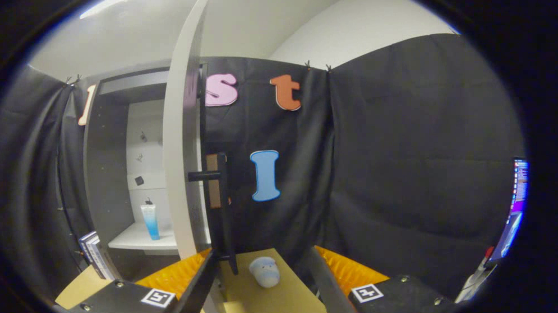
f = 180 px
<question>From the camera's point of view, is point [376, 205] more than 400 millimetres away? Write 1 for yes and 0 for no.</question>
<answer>1</answer>
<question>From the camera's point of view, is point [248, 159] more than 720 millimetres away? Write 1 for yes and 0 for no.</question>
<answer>1</answer>
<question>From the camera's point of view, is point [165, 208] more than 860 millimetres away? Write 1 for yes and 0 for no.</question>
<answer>0</answer>
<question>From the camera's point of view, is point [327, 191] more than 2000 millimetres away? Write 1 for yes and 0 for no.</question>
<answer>0</answer>
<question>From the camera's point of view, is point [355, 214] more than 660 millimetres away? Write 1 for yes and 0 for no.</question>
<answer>1</answer>
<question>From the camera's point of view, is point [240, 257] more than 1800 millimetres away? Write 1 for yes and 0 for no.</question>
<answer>0</answer>
